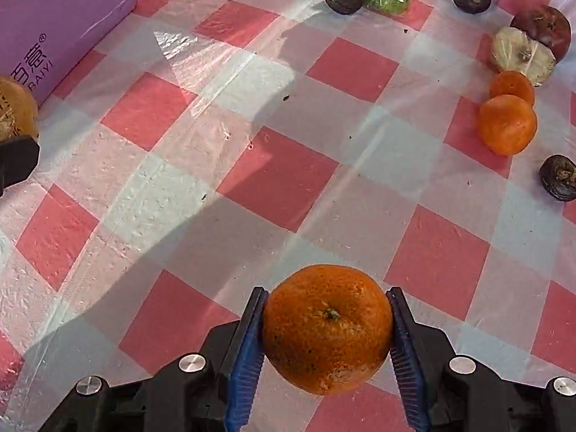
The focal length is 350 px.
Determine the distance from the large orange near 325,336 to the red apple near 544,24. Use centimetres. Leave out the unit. 34.0
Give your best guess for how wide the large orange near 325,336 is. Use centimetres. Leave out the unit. 3.7
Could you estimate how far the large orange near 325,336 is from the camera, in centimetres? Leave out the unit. 9.0
